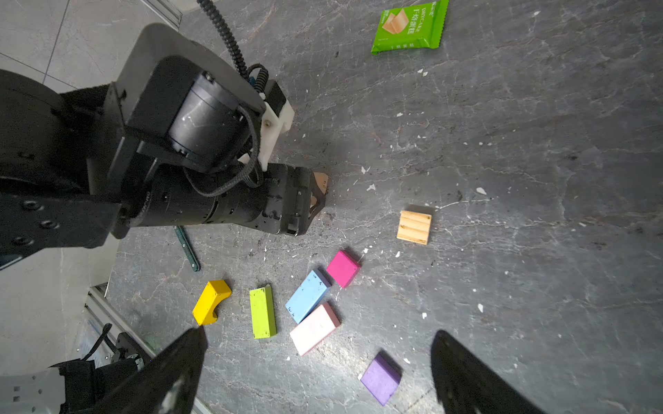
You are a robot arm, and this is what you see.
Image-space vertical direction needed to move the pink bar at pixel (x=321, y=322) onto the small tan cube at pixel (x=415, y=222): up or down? up
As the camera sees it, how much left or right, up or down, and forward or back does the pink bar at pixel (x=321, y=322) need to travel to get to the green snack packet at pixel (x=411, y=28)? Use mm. 109 millimetres to the right / 330 millimetres up / 5 millimetres forward
